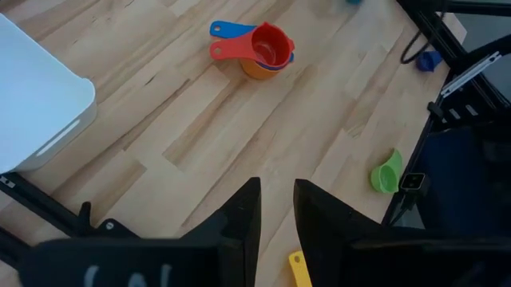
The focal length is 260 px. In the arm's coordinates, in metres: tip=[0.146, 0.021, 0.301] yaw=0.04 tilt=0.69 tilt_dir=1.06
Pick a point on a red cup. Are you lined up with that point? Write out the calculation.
Red cup: pixel (265, 46)
Going straight down, the gripper lands at: (182, 201)
Error right in the picture ≈ 0.128 m
Error up in the picture ≈ 0.280 m
Picture right, in the arm's axes = (cos(yaw), sin(yaw)) = (cos(0.04), sin(0.04)) = (0.999, 0.040)
Picture up, in the arm's axes = (-sin(yaw), cos(yaw)) = (-0.040, 0.999)
Move = error right * picture right + error up * picture up = 0.128 * (0.999, 0.040) + 0.280 * (-0.040, 0.999) = (0.117, 0.285) m
Goal = tip + move = (0.146, 0.021) + (0.117, 0.285) = (0.263, 0.306) m
Distance to move = sqrt(0.117^2 + 0.285^2) = 0.308 m
Lined up (within 0.02 m)? 0.308 >= 0.02, so no
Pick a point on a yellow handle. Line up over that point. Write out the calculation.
Yellow handle: pixel (297, 259)
Going straight down, the gripper lands at: (182, 201)
Error right in the picture ≈ 0.196 m
Error up in the picture ≈ -0.100 m
Picture right, in the arm's axes = (cos(yaw), sin(yaw)) = (cos(0.04), sin(0.04)) = (0.999, 0.040)
Picture up, in the arm's axes = (-sin(yaw), cos(yaw)) = (-0.040, 0.999)
Move = error right * picture right + error up * picture up = 0.196 * (0.999, 0.040) + (-0.100) * (-0.040, 0.999) = (0.200, -0.092) m
Goal = tip + move = (0.146, 0.021) + (0.200, -0.092) = (0.346, -0.071) m
Distance to move = sqrt(0.200^2 + (-0.092)^2) = 0.220 m
Lined up before moving (within 0.02 m)? 0.220 >= 0.02, so no
